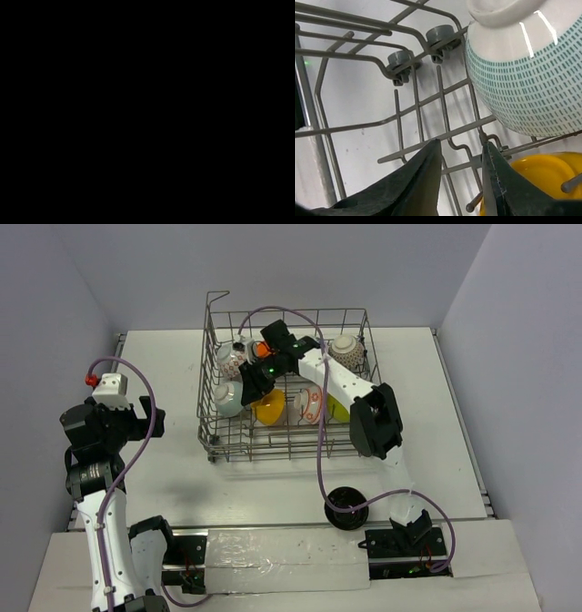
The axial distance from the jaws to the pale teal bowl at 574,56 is 0.016 m.
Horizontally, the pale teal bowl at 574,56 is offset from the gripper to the right.
